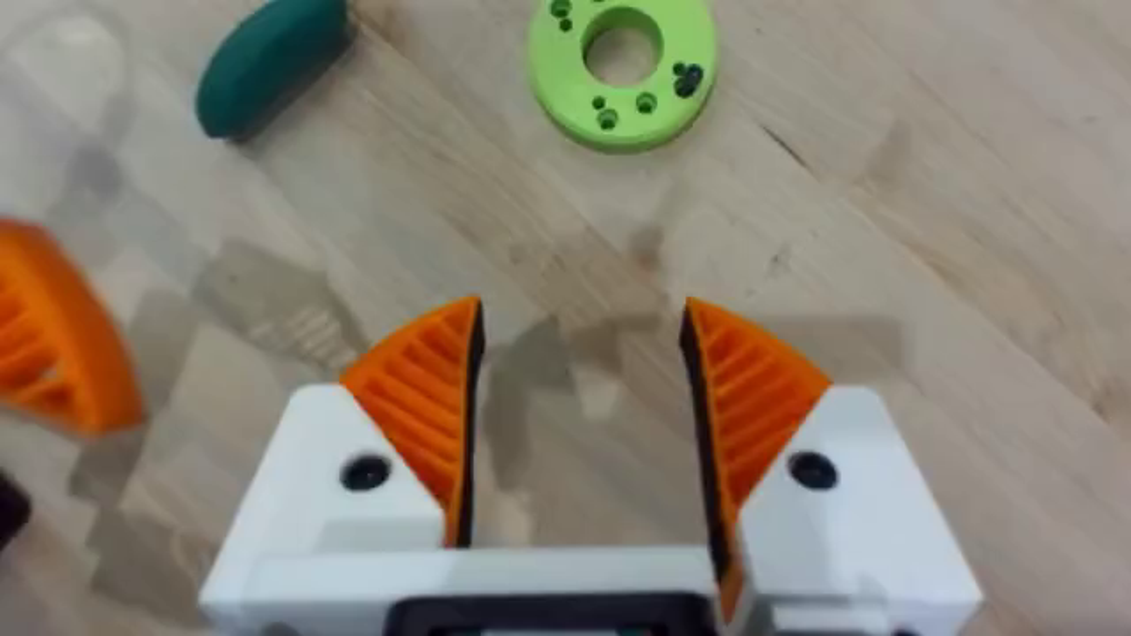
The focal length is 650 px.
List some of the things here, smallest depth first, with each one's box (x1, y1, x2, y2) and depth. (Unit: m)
1. black object: [788, 450, 838, 491]; 0.117 m
2. orange plastic part: [680, 299, 831, 620]; 0.138 m
3. orange plastic part: [341, 297, 484, 548]; 0.139 m
4. orange plastic part: [0, 219, 145, 435]; 0.156 m
5. black object: [673, 64, 703, 99]; 0.290 m
6. dark green object: [196, 0, 353, 138]; 0.296 m
7. green plastic ring: [528, 0, 717, 152]; 0.297 m
8. black object: [0, 472, 32, 551]; 0.320 m

